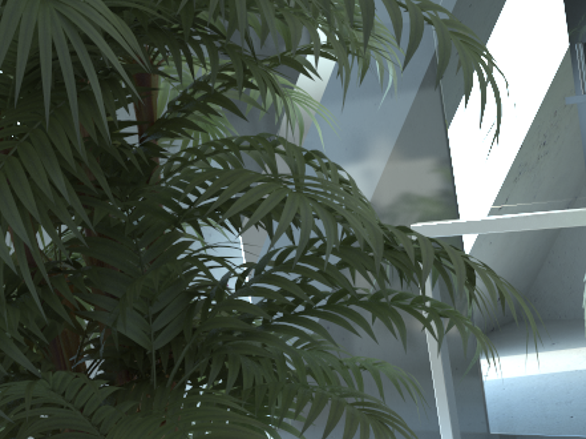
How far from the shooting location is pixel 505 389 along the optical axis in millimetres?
2469

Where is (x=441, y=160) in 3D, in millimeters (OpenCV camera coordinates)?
(316, -126, 2485)

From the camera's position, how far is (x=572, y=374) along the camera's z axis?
7.75ft

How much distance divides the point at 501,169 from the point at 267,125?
63cm

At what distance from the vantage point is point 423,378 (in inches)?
102

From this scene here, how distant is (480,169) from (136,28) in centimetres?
125

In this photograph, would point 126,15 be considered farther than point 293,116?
No

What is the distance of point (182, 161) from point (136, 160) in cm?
7

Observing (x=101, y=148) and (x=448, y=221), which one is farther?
(x=448, y=221)

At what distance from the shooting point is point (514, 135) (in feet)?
7.76

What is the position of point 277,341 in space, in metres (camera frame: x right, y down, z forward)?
(-0.02, 0.13, 1.29)

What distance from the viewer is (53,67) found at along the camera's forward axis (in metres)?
1.30

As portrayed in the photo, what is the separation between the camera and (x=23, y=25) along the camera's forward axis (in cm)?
98

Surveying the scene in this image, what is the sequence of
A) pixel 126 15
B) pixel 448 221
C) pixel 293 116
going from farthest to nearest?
1. pixel 448 221
2. pixel 293 116
3. pixel 126 15

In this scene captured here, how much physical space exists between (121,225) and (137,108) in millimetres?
153

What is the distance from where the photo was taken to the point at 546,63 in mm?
2297

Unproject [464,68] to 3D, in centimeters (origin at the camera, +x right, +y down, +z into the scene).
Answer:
(18, -15, 119)

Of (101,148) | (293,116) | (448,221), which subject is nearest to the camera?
(101,148)

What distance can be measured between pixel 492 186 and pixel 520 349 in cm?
34

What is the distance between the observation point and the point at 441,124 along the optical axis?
247cm

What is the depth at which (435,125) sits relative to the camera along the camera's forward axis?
2484 millimetres

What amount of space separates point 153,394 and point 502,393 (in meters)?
1.30
